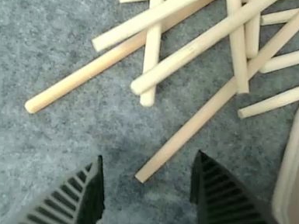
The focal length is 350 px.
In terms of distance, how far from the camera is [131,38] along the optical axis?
0.389 ft

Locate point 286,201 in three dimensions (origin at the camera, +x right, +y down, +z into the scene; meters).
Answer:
(0.046, 0.030, 0.123)

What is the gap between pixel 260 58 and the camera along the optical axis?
0.12 meters

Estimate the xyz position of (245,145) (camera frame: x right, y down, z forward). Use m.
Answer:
(0.034, 0.012, 0.128)

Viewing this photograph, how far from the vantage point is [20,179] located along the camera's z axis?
117 millimetres

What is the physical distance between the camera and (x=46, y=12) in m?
0.12

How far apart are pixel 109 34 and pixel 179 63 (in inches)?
0.89

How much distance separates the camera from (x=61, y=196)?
0.318 ft

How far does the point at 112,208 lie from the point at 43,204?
34mm

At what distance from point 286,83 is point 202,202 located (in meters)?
0.06

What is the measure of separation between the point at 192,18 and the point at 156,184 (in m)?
0.06

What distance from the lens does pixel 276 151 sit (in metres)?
0.13

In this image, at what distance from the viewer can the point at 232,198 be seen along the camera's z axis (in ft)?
0.30

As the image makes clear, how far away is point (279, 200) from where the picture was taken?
0.409 feet

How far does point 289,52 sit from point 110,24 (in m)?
0.07

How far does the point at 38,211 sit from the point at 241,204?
5.2 cm

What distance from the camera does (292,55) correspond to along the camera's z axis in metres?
0.13

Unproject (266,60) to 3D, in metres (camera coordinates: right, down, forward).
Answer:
(0.039, -0.017, 0.121)
